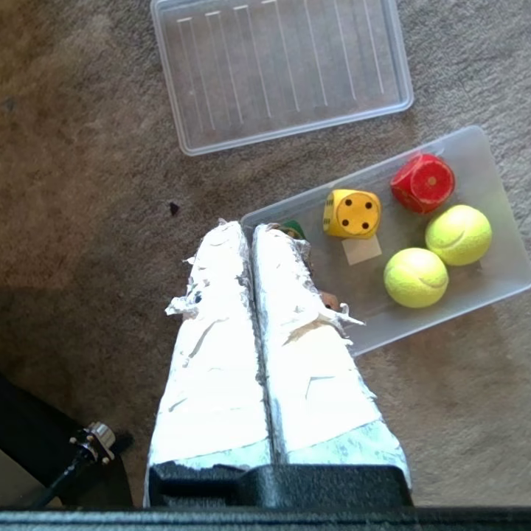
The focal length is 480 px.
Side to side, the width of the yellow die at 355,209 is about 5.9 cm.
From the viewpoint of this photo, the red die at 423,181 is 51.4 cm away.
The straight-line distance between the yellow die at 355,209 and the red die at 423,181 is 8.0 cm.
